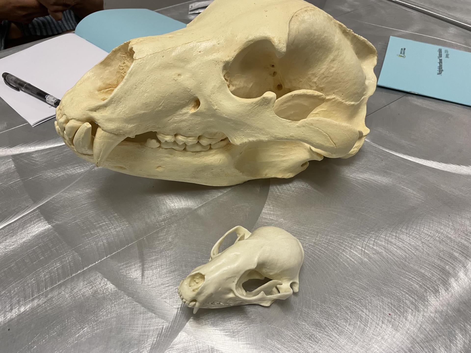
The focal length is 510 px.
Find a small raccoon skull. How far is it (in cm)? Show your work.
Position in the image: (245, 268)
Endpoints: (180, 296), (302, 249)
Size in the image = sqrt((302 - 180)^2 + (296 - 249)^2) = 131 px
Actual size ≈ 10.4 cm
Distance = focal length * actual size / size in the image = 510 * 10.4 / 131 = 40.5 cm
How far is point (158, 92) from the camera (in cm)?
40.0
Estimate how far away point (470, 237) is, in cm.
48.2
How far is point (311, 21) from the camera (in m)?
0.409
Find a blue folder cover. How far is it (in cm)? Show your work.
Position in the image: (123, 26)
Endpoints: (75, 31), (185, 24)
Size in the image = sqrt((185 - 75)^2 + (31 - 24)^2) = 110 px
Actual size ≈ 15.3 cm
Distance = focal length * actual size / size in the image = 510 * 15.3 / 110 = 70.9 cm
